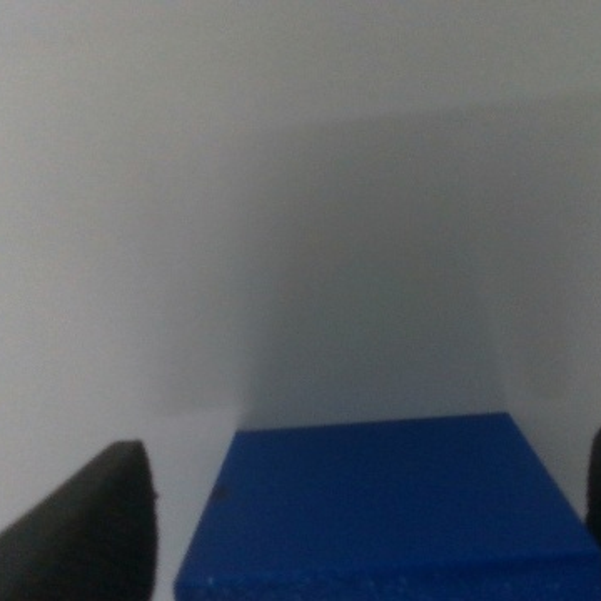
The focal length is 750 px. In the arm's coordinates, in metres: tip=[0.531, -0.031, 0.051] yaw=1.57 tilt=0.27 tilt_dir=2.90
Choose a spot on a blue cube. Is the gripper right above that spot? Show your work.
Blue cube: pixel (386, 508)
Going straight down, the gripper lands at: (373, 485)
Error right in the picture: about 0.002 m
Error up in the picture: about -0.003 m
Picture right, in the arm's axes = (cos(yaw), sin(yaw)) = (cos(1.57), sin(1.57)) = (0.001, 1.000)
Picture up, in the arm's axes = (-sin(yaw), cos(yaw)) = (-1.000, 0.001)
Move = error right * picture right + error up * picture up = 0.002 * (0.001, 1.000) + (-0.003) * (-1.000, 0.001) = (0.003, 0.002) m
Goal = tip + move = (0.531, -0.031) + (0.003, 0.002) = (0.534, -0.029) m
Length of the move = sqrt(0.003^2 + 0.002^2) = 0.004 m
Lined up (within 0.02 m)? 0.004 < 0.02, so yes
